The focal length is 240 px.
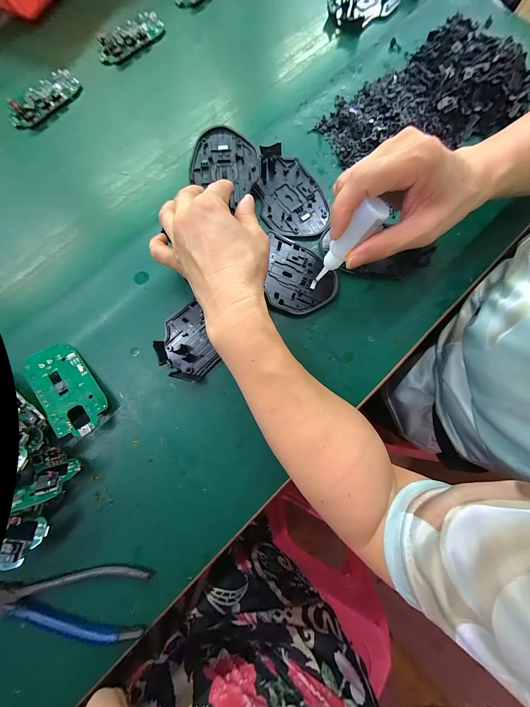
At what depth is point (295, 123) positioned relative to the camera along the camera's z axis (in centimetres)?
29.7

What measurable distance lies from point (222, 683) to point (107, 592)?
181 mm

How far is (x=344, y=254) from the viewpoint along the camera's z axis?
0.667 feet

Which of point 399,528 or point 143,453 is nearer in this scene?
point 399,528

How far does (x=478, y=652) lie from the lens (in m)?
0.119

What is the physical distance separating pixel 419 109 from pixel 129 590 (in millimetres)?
561

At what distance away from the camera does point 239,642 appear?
292 millimetres

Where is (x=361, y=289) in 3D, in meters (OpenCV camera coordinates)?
(0.104, -0.069, 0.258)

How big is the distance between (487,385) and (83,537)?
365 millimetres

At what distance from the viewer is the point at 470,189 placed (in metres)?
0.175

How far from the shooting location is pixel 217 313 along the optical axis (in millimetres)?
174

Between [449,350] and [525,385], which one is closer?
[525,385]

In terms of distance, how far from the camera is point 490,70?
0.272 meters

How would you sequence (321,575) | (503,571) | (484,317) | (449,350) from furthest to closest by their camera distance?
(321,575) → (449,350) → (484,317) → (503,571)

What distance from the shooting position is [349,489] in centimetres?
16.6

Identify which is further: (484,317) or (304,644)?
(304,644)

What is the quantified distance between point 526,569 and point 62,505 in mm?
323

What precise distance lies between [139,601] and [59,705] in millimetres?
105

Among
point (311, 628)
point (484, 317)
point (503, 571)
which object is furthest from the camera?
point (311, 628)

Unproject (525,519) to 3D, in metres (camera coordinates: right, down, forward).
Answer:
(0.136, 0.087, 0.125)

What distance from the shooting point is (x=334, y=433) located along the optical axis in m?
0.172

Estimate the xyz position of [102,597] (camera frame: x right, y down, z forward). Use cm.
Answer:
(-13.9, 20.9, 20.5)

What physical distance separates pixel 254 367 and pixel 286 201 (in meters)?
0.210
